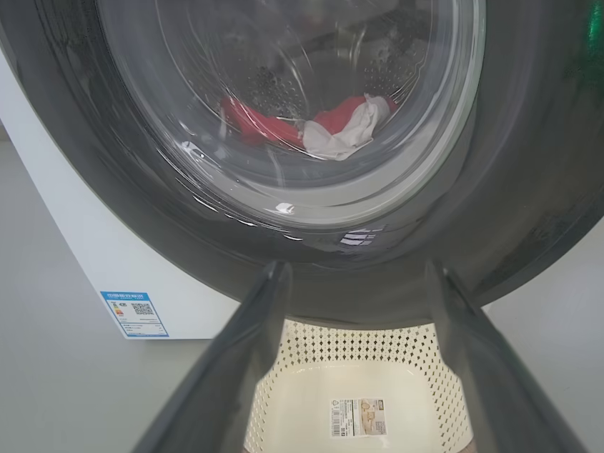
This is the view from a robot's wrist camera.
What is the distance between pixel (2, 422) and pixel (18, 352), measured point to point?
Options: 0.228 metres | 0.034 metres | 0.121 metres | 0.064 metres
0.121 metres
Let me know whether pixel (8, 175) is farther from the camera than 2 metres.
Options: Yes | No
No
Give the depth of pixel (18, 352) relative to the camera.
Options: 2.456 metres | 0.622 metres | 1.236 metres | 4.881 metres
0.622 metres
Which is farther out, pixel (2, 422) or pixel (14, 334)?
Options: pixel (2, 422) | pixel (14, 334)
pixel (14, 334)
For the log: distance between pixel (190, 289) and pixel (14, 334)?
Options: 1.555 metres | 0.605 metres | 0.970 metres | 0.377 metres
0.377 metres
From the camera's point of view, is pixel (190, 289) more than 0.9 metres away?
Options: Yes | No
No
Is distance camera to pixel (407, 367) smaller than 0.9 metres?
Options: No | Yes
Yes
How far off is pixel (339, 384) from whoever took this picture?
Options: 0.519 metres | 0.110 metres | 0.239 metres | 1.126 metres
0.519 metres
